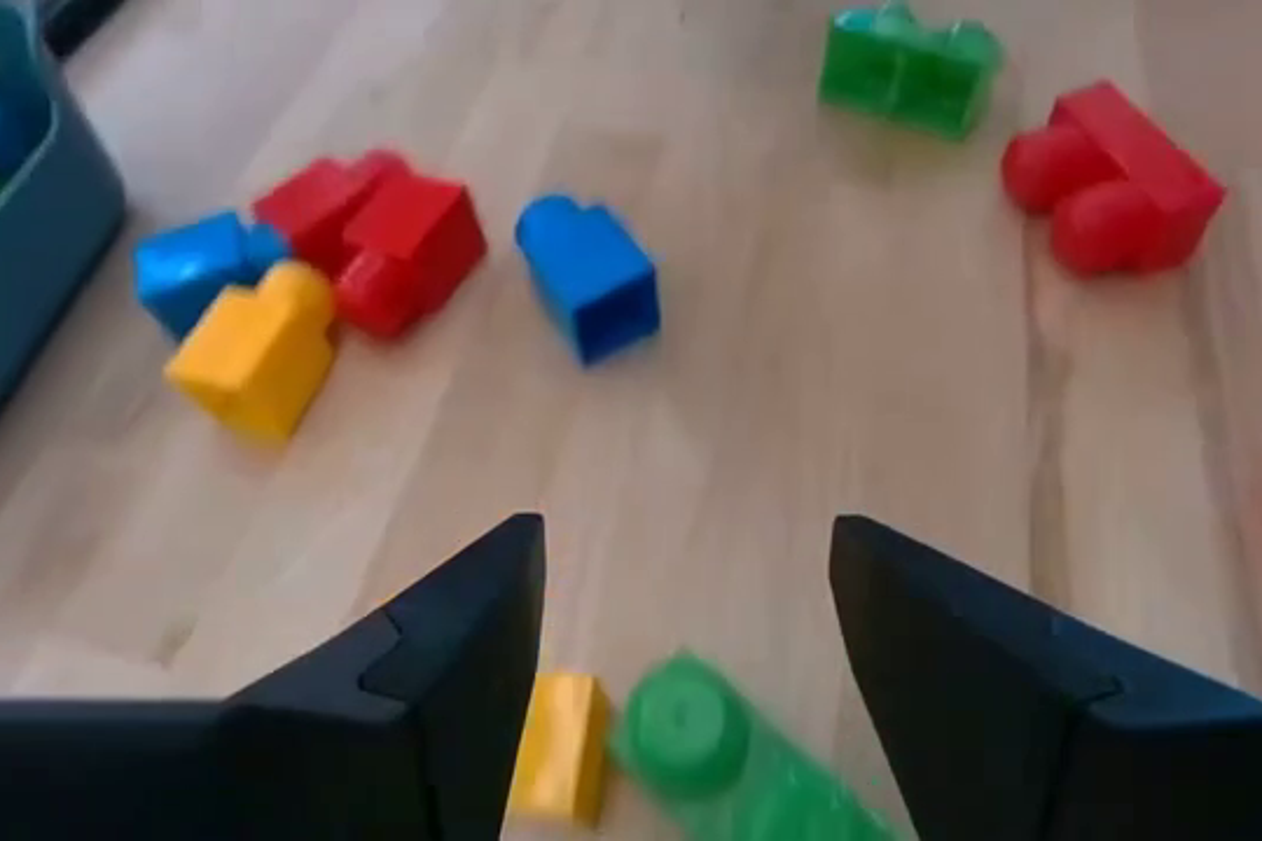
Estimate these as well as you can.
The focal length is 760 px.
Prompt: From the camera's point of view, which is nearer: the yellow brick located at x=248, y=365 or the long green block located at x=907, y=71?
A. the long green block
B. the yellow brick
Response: B

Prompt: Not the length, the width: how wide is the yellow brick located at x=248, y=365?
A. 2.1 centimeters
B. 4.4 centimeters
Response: B

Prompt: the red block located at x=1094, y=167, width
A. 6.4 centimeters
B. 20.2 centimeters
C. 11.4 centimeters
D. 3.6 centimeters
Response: A

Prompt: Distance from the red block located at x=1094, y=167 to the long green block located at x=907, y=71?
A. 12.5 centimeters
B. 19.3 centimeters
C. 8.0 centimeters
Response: C

